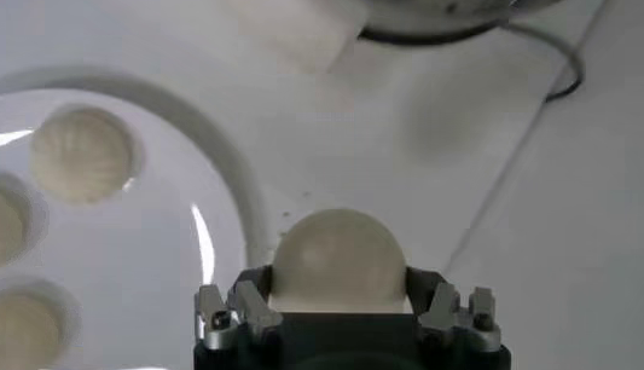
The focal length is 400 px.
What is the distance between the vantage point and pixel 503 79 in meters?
0.49

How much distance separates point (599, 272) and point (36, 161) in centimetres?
72.4

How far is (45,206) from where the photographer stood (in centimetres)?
39.1

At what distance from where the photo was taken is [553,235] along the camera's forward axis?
1.772ft

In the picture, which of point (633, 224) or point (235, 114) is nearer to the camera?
point (235, 114)

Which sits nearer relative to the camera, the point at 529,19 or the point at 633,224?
the point at 529,19

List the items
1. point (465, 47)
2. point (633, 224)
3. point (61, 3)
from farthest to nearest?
point (633, 224), point (465, 47), point (61, 3)

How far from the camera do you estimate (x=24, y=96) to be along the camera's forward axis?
1.186ft

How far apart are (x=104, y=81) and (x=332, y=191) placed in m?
0.26

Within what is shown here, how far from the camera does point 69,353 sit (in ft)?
1.38

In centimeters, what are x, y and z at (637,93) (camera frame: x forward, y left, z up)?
(53.1, -42.6, 12.3)

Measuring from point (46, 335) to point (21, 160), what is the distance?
181 millimetres

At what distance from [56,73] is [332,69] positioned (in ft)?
0.90

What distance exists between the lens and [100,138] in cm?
38.7

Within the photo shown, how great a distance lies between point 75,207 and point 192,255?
4.96 inches

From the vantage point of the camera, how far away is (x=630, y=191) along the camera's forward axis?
1.837ft

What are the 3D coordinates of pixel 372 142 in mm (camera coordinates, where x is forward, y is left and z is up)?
(459, -59, 50)

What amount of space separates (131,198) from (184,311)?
0.14 m

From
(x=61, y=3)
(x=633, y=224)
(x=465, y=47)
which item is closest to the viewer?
(x=61, y=3)

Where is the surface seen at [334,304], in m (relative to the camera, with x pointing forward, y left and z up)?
(0.215, -0.007, -0.064)

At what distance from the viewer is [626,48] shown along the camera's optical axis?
516 millimetres

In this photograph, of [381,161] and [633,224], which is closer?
[381,161]

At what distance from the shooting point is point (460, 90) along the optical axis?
1.558 ft
